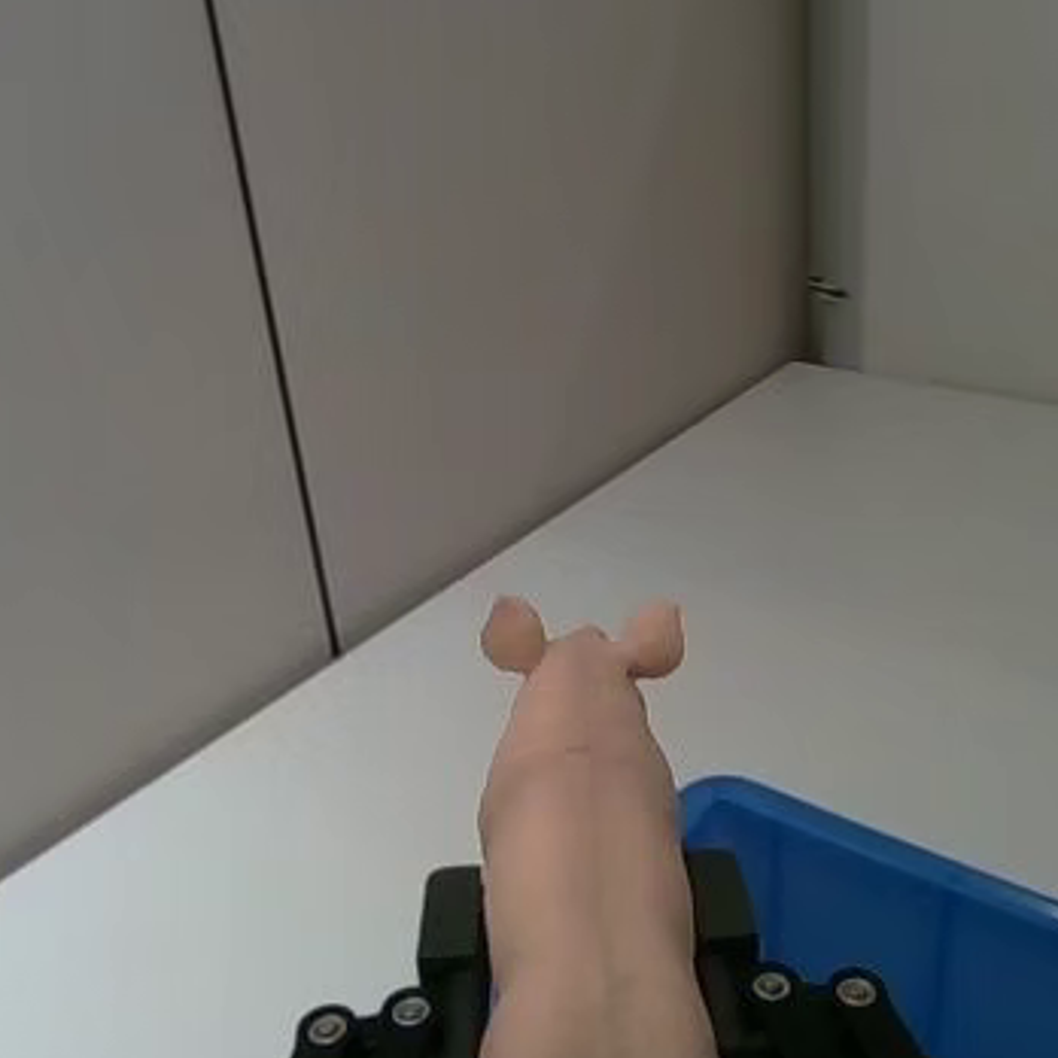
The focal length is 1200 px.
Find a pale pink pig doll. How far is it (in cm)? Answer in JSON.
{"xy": [597, 1053], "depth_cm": 14.5}
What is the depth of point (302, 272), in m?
0.474
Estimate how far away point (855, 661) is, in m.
0.496
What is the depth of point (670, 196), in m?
0.668
